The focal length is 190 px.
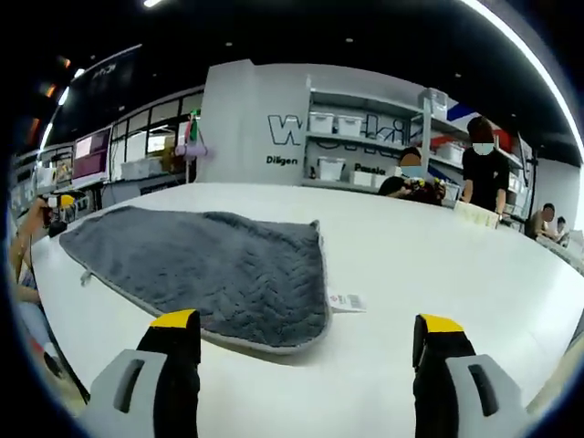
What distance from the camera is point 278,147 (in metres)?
2.679

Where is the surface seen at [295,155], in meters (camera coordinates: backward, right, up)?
(-2.704, -0.110, 1.060)

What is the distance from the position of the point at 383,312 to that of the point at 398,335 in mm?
36

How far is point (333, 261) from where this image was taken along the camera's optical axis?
295mm

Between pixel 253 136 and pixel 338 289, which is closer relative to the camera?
pixel 338 289

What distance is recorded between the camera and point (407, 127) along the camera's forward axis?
2398 mm

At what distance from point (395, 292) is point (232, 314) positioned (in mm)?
196

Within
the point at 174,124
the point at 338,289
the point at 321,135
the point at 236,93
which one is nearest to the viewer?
the point at 338,289

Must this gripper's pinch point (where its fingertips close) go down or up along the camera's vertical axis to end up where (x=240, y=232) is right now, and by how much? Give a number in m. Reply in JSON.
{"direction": "up", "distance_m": 0.046}

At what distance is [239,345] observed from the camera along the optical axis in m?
0.135

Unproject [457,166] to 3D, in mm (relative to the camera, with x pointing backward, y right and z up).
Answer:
(-2005, 2220, 877)

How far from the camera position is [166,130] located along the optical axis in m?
3.114

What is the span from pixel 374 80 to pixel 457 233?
293.6 centimetres

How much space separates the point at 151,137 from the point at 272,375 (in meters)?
5.193

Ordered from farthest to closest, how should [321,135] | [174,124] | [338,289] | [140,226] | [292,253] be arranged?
[174,124] → [321,135] → [140,226] → [292,253] → [338,289]

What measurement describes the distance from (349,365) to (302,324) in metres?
0.058

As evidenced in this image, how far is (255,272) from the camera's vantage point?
236 mm

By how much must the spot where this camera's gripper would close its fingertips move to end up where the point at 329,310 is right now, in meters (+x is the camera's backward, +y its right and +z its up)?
(-0.041, 0.014, -0.023)

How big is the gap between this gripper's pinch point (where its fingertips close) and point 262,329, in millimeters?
63

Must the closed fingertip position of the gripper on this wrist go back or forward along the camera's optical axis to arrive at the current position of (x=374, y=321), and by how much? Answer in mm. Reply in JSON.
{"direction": "forward", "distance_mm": 46}

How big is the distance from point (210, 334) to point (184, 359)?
86mm

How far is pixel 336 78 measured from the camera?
2.280 m

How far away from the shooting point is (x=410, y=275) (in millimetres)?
259

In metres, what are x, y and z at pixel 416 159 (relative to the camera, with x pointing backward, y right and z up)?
(-1.413, 1.002, 0.603)

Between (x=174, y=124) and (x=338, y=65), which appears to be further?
(x=174, y=124)

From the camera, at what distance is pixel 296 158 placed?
8.911ft
